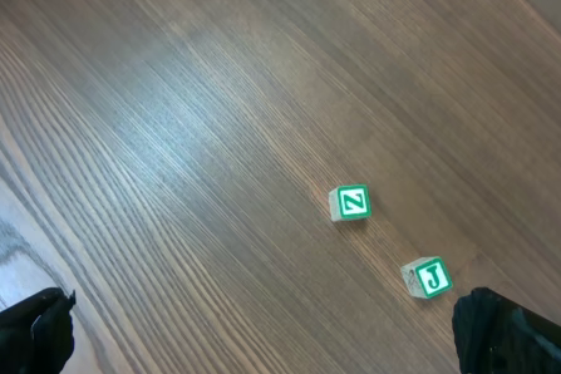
how much further forward from the fingertips to the green-faced wooden cube @ (426, 274)
Around 22.3 cm.
Is the green-faced wooden cube @ (426, 274) to the gripper's left or to its right?
Right.
